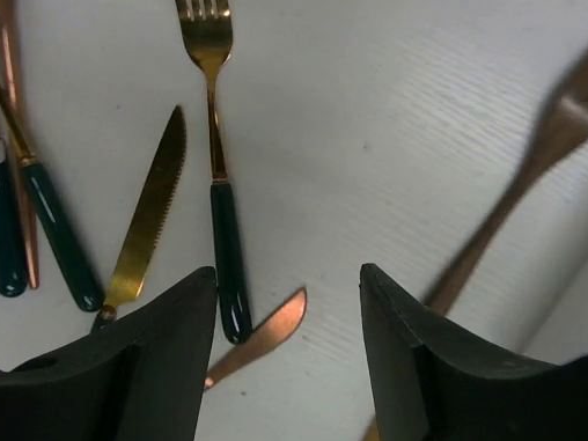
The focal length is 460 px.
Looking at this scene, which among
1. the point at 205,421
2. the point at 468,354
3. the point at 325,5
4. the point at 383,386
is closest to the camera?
the point at 468,354

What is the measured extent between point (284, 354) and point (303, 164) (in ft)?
0.330

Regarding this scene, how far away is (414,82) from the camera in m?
0.206

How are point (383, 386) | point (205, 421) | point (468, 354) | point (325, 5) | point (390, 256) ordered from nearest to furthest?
point (468, 354), point (383, 386), point (325, 5), point (390, 256), point (205, 421)

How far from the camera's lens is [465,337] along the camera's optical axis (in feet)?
0.282

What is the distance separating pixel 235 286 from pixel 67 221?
0.299ft

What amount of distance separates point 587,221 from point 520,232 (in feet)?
0.101

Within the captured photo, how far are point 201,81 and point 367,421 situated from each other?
7.68 inches

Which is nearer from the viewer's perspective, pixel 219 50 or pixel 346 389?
pixel 219 50

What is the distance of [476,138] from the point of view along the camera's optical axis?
0.208m

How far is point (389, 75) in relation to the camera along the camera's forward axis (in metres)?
0.206

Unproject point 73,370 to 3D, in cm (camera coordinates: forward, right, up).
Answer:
(7.0, -3.3, -2.3)

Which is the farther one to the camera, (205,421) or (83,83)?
(205,421)

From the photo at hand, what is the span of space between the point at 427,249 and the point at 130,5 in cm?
18.2

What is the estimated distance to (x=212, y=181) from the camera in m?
0.225

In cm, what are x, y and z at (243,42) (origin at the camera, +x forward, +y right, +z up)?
(21.0, -2.3, 8.2)

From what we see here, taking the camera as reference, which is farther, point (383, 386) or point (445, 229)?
point (445, 229)

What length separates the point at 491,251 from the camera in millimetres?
218

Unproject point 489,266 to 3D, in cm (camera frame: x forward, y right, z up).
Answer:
(22.0, 9.5, -2.3)

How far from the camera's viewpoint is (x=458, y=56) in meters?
0.201

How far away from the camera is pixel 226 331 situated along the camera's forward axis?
0.770 ft

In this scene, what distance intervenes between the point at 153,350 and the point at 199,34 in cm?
16.5

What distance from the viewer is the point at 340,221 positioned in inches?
8.78
